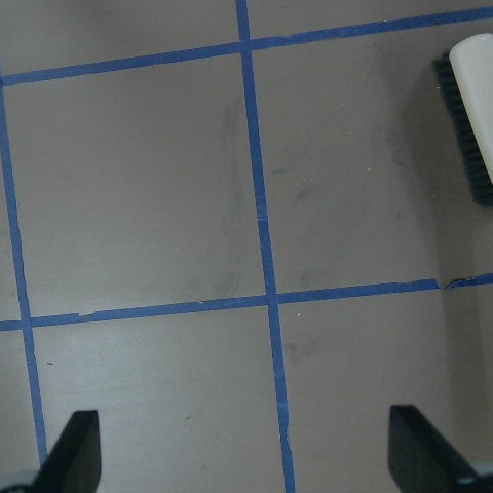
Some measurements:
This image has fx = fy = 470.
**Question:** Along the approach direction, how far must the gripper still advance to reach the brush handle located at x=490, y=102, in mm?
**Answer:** About 232 mm, forward only.

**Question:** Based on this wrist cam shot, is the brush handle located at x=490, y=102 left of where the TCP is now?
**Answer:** no

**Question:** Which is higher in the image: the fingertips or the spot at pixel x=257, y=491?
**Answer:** In the image, the fingertips appear higher than the spot at pixel x=257, y=491.

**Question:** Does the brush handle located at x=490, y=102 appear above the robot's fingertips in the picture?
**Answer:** Yes.

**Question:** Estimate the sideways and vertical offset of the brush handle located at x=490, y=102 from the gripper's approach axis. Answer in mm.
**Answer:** You'd move 214 mm right and 153 mm up.

